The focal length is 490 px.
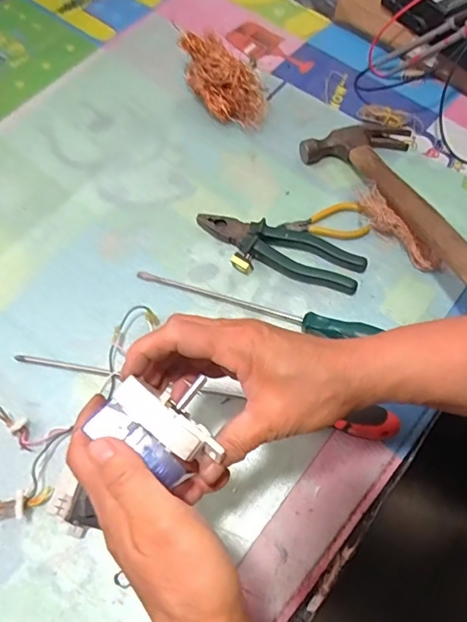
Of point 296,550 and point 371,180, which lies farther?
point 371,180

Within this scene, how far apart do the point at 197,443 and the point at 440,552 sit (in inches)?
23.38

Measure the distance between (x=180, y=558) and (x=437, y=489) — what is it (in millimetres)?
620

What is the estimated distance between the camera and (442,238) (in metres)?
0.489

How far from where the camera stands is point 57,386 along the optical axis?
0.519 meters

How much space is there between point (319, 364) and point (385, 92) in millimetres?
498

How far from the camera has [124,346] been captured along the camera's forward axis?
535mm

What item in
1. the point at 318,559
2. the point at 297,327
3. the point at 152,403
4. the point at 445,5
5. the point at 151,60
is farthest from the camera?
the point at 151,60

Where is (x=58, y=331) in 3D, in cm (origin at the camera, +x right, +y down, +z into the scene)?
(-19.2, 2.2, 54.3)

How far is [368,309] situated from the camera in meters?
0.532

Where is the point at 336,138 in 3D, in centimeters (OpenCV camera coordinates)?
(12.5, -20.8, 59.8)

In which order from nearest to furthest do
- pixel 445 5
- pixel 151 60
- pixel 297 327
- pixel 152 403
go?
pixel 152 403 < pixel 297 327 < pixel 445 5 < pixel 151 60

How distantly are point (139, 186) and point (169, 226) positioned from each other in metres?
0.071

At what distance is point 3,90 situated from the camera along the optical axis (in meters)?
0.682

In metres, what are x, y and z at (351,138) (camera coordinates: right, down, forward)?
(0.142, -0.208, 0.597)

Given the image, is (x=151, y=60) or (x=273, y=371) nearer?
(x=273, y=371)

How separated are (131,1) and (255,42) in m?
0.205

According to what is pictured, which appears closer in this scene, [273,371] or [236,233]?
[273,371]

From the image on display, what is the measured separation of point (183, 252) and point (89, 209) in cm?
13.1

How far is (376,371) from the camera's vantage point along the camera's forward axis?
11.52 inches

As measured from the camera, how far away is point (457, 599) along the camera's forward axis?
0.675 m

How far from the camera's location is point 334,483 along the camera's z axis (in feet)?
1.536

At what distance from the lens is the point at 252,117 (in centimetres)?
62.6
